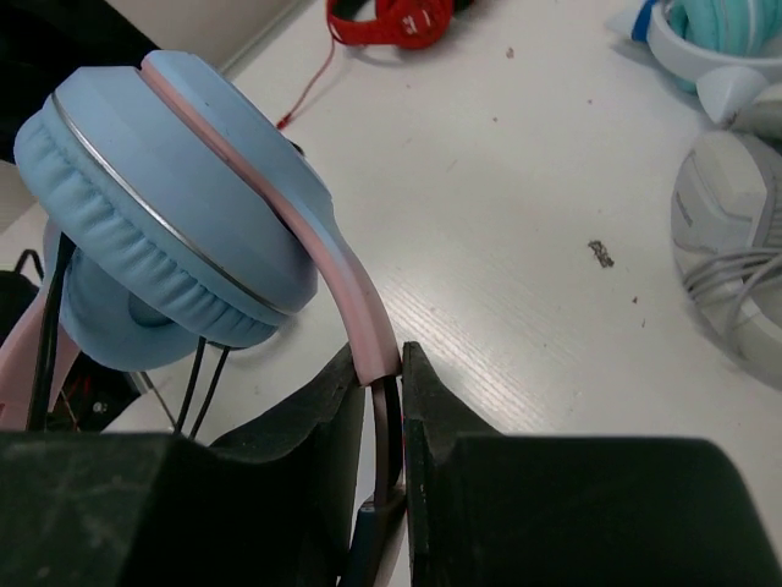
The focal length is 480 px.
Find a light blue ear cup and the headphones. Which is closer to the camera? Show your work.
Light blue ear cup: at (218, 272), depth ≈ 10.9 cm
Headphones: at (406, 23), depth ≈ 52.1 cm
Depths: 10.9 < 52.1
Closer: light blue ear cup
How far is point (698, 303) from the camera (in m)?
0.333
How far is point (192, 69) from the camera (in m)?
0.116
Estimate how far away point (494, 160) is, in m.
0.477
